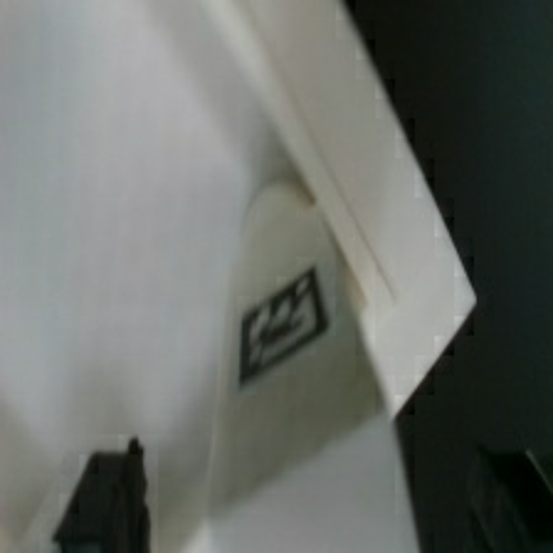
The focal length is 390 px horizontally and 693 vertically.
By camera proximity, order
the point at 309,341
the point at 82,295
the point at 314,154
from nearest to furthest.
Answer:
the point at 309,341, the point at 314,154, the point at 82,295

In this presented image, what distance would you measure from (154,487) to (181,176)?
78 mm

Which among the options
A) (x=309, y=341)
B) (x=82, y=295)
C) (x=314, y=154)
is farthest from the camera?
(x=82, y=295)

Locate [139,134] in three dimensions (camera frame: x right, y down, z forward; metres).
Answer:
(-0.051, -0.028, 0.140)

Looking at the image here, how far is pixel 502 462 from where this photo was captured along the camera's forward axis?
0.257ft

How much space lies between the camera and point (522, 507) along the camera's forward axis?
2.80 inches

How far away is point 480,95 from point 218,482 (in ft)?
0.439

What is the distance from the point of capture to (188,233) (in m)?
0.148

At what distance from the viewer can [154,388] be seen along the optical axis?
0.159 m

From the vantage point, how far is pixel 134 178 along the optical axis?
0.469ft

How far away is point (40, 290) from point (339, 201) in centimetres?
11.3

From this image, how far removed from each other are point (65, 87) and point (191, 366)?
0.239ft

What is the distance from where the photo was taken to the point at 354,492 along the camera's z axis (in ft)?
0.202

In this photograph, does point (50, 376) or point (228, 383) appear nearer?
point (228, 383)

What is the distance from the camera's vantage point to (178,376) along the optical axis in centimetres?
15.9

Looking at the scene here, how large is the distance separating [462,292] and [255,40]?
0.083 metres

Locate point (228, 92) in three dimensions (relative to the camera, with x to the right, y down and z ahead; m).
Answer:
(-0.019, -0.036, 0.140)

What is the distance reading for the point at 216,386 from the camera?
161 millimetres

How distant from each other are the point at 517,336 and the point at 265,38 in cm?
13.6

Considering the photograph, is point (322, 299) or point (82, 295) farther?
point (82, 295)

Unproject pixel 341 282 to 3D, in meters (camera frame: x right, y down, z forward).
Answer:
(0.014, 0.001, 0.088)

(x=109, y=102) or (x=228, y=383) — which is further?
(x=109, y=102)

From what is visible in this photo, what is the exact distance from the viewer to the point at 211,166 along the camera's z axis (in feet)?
0.474
